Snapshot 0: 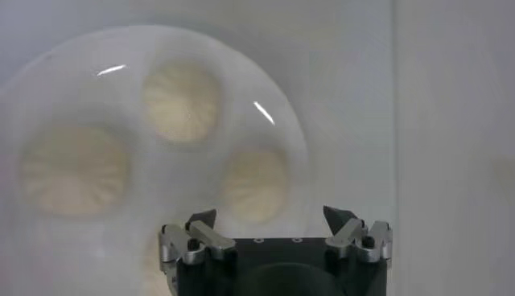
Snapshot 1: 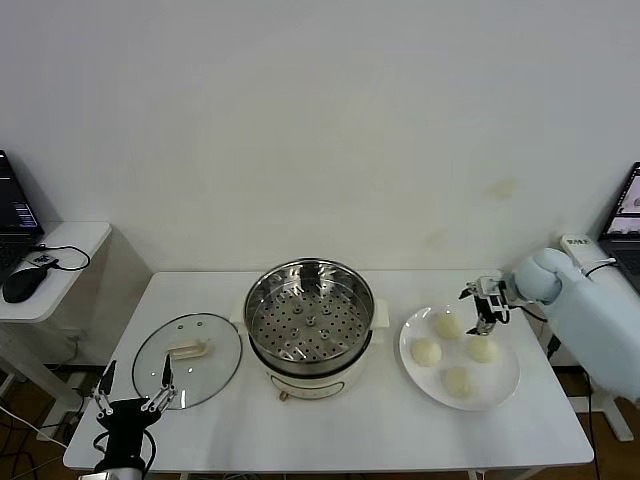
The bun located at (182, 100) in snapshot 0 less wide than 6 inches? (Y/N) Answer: Y.
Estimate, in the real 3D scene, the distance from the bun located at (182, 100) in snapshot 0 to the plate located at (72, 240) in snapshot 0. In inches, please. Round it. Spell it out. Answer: Seven inches.
